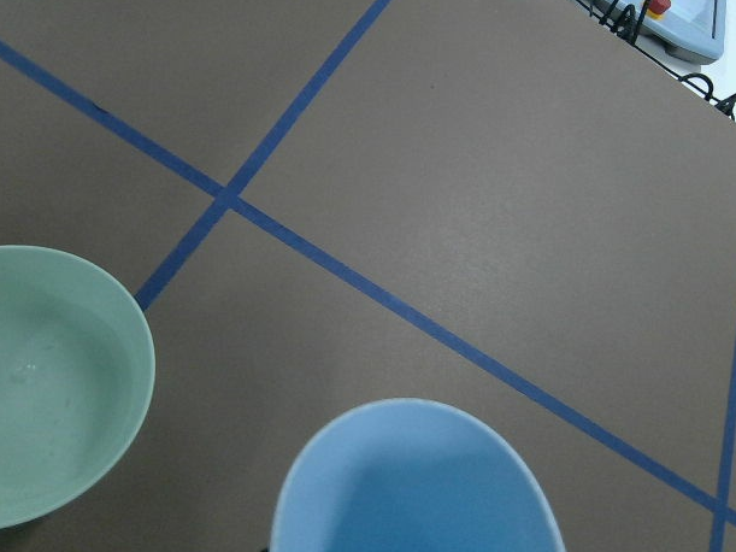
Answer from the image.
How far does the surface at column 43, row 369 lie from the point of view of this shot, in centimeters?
27.3 centimeters

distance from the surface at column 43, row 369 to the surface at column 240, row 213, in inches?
5.4 inches

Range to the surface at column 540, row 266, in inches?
16.2 inches

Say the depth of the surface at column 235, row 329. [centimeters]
31.8 centimeters

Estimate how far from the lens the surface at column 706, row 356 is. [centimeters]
43.2 centimeters

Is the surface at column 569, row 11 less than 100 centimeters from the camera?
yes

